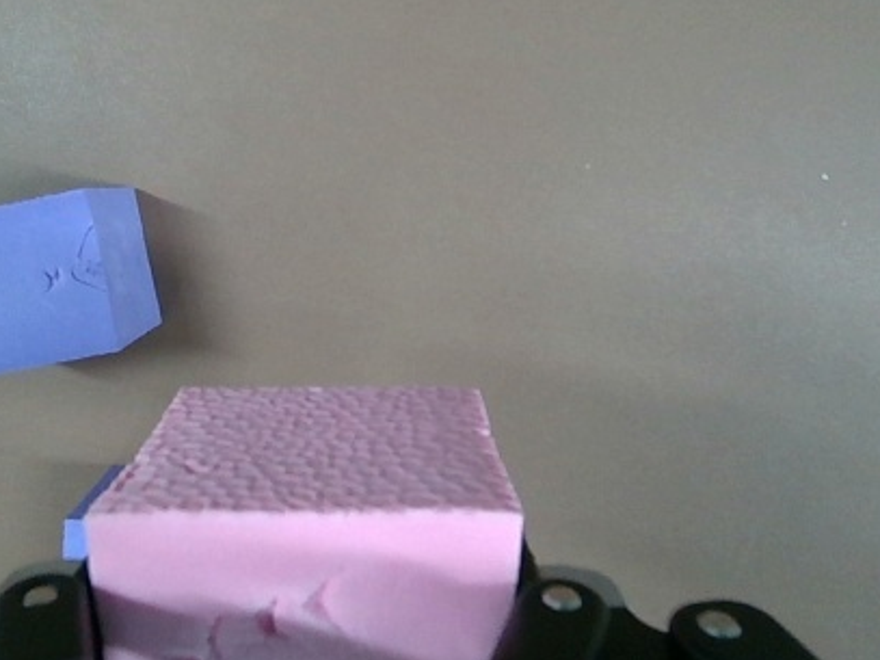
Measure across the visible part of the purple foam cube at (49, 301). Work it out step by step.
True span ≈ 5.9 cm
Endpoints: (28, 200), (62, 361)
Span in pixels = √((62 - 28)² + (361 - 200)²) = 165 px
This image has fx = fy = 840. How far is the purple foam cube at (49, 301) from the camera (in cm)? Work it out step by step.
Distance = focal length · true span / span in pixels = 840 · 5.9 / 165 = 30.0 cm
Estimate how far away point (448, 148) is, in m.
0.354
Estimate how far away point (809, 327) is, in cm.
35.9
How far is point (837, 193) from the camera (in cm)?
35.5
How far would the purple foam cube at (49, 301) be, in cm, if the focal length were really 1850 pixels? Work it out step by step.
Distance = focal length · true span / span in pixels = 1850 · 5.9 / 165 = 66.2 cm
